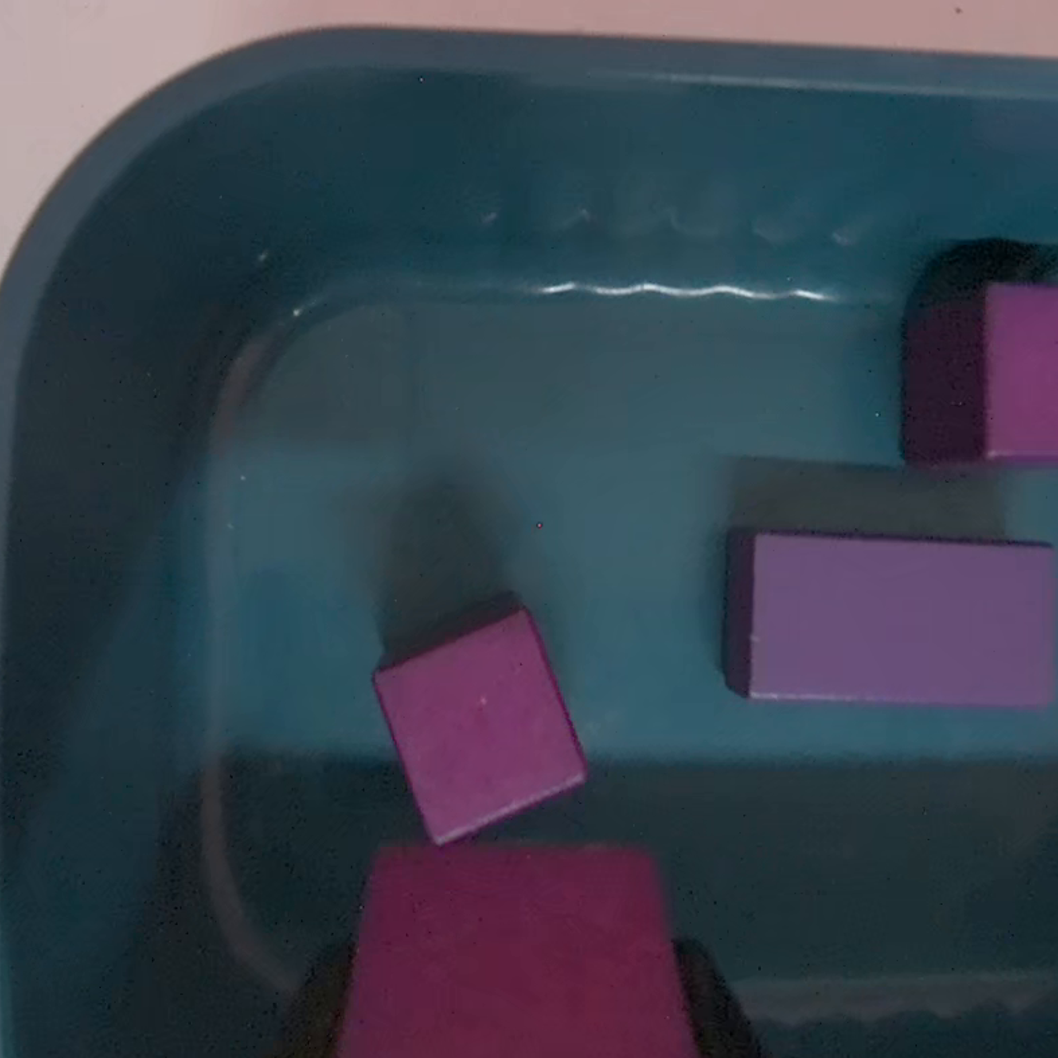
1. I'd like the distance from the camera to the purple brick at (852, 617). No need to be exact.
0.17 m.
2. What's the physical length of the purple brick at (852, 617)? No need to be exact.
0.06 m.
